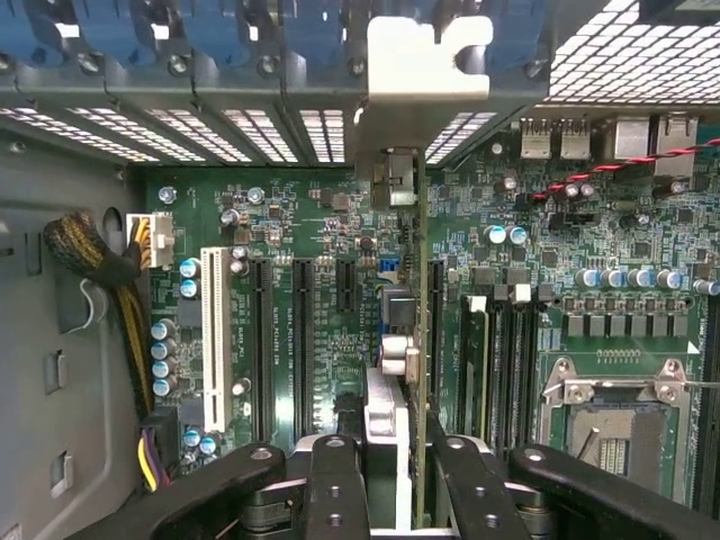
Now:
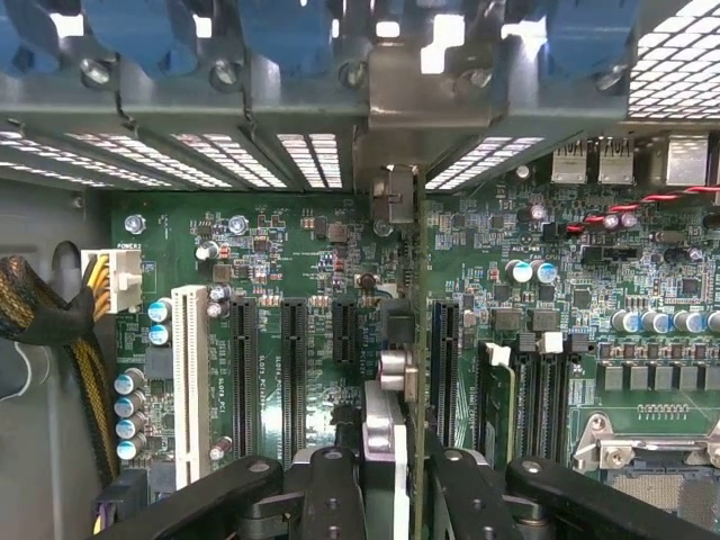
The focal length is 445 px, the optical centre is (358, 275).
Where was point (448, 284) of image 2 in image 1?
[435, 246]
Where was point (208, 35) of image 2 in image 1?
[256, 38]
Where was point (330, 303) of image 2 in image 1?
[334, 262]
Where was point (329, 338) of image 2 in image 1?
[333, 292]
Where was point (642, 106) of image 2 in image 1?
[588, 92]
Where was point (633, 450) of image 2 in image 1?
[593, 388]
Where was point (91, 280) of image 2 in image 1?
[137, 237]
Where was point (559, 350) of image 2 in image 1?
[527, 299]
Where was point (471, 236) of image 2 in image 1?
[455, 205]
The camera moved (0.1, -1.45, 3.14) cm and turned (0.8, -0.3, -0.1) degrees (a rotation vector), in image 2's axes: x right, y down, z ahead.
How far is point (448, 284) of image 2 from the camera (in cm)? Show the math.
Same point in image 1: (435, 246)
Lens distortion: small
Corrected for the turn = (435, 246) rotated by (-0.8, 0.3, 0.1) degrees = (437, 252)
Parallax in y = 252 - 284 = -32 px
Pixels from centre = 252 - 275 = -23 px
Depth = (focal length * move down - pixels from centre * move ahead) / parallax = (445 * (-1.45) - (-23) * 3.14) / (-32) = (-645.25 - (-72.22)) / (-32) = -573.03 / (-32) = 17.9 cm
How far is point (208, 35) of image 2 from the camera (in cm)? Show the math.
Same point in image 1: (256, 38)
Lens distortion: small
Corrected for the turn = (256, 38) rotated by (-0.8, 0.3, 0.1) degrees = (260, 46)
Parallax in x = 260 - 208 = 52 px
Pixels from centre = 260 - 358 = -98 px
Depth = (focal length * move right - pixels from centre * move ahead) / parallax = (445 * 0.1 - (-98) * 3.14) / 52 = (44.5 - (-307.72)) / 52 = 352.22 / 52 = 6.8 cm
